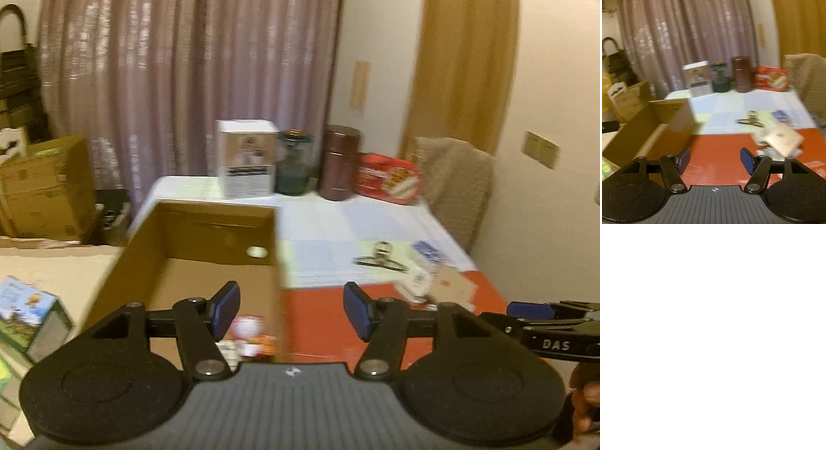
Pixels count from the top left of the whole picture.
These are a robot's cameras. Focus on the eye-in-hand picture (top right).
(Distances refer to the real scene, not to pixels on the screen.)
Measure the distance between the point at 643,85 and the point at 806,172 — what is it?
141.4 centimetres

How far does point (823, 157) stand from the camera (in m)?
0.271

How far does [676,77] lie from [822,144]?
1801 millimetres

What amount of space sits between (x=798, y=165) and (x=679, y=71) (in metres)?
1.815

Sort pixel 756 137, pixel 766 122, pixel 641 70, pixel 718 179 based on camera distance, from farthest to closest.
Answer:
pixel 641 70
pixel 766 122
pixel 756 137
pixel 718 179

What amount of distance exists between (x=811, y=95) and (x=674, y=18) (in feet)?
5.380

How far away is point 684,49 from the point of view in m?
1.443

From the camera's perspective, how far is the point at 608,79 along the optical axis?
3.882ft

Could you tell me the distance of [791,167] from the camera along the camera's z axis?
6.7 centimetres

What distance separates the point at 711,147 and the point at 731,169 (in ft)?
0.378

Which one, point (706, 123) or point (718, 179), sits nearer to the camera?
point (718, 179)

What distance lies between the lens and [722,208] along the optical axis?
0.137 feet

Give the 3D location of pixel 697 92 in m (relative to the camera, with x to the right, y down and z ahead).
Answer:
(-0.097, -0.113, 0.750)

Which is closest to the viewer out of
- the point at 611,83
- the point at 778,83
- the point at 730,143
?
the point at 730,143

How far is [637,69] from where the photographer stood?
1729 millimetres

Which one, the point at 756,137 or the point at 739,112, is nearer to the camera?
the point at 756,137

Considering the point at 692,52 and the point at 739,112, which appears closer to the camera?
the point at 739,112

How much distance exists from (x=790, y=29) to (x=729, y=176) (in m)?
0.822

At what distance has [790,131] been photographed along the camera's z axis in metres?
0.339

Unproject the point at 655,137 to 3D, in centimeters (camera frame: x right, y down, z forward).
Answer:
(-25.8, 11.0, 51.7)

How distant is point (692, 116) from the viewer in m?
0.497

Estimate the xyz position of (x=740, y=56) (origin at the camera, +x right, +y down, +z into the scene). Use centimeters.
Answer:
(14.7, -30.7, 65.6)

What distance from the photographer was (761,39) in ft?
3.117
